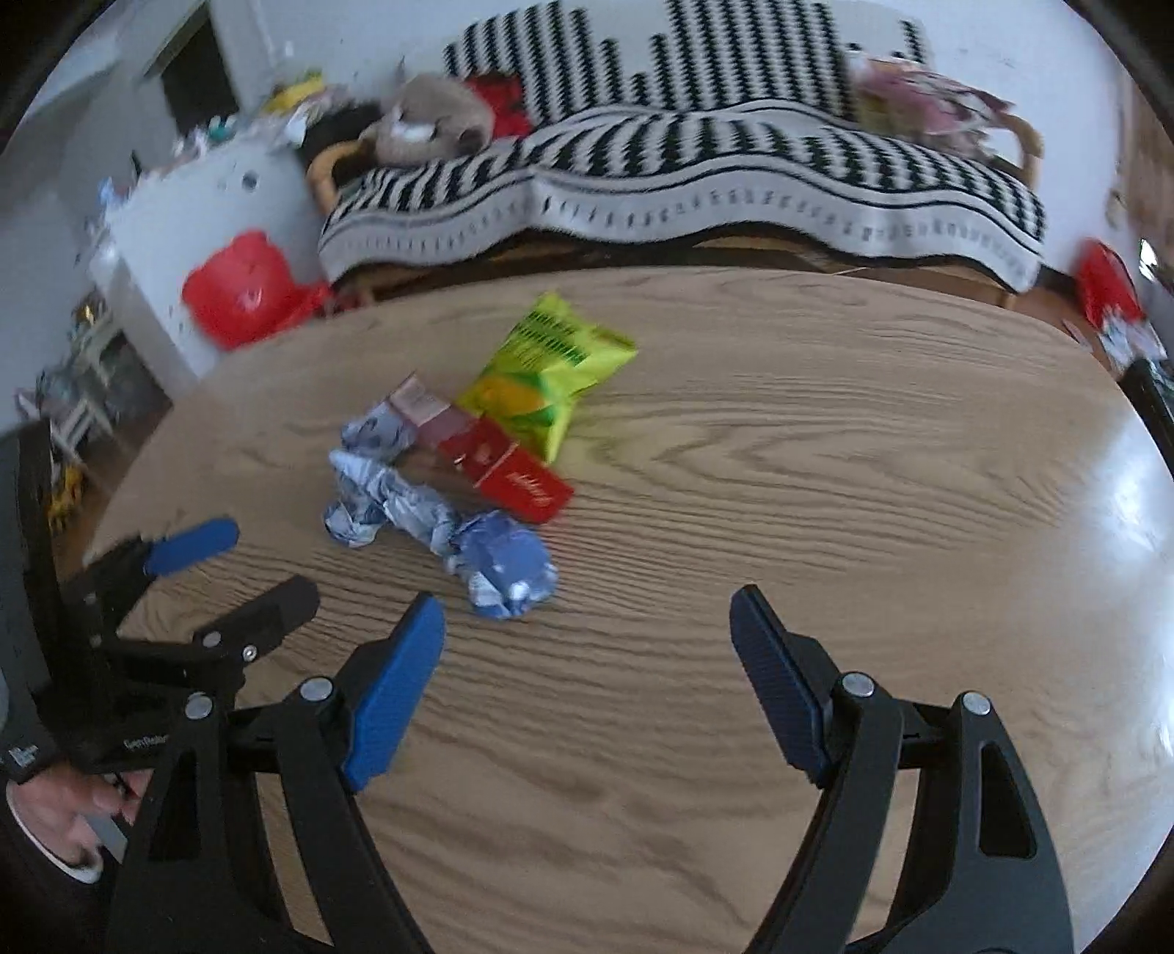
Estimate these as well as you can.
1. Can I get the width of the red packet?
23 mm
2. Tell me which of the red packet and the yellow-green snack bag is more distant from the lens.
the yellow-green snack bag
